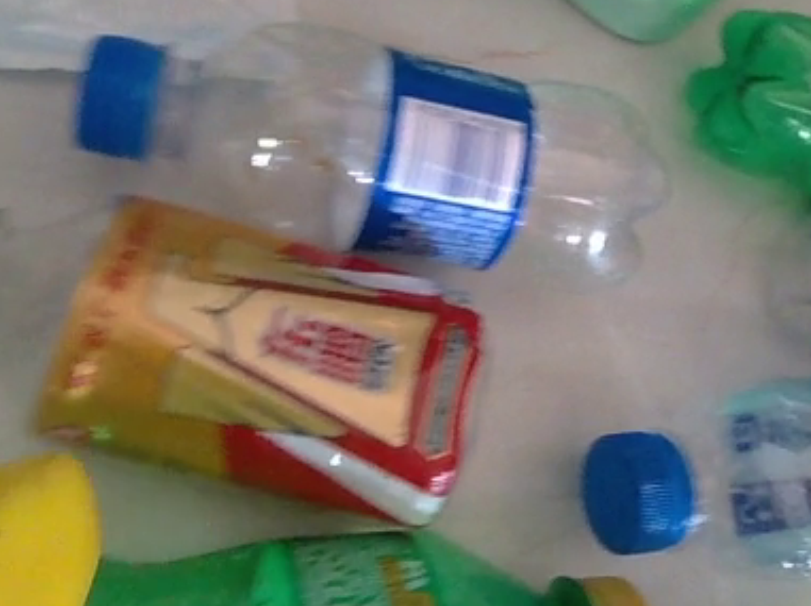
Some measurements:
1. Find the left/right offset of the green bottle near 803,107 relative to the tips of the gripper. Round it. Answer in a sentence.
The sideways correction needed to align the end effector with the green bottle near 803,107 is 10 cm right.
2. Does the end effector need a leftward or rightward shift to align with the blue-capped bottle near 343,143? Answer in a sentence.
In the photo, the blue-capped bottle near 343,143 is found to the left of the gripper.
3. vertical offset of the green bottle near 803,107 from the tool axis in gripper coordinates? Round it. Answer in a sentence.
The TCP, moving up or down in the gripper's own frame to center on the green bottle near 803,107, needs to go 3 cm down.
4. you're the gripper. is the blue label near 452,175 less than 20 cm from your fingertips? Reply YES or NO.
YES
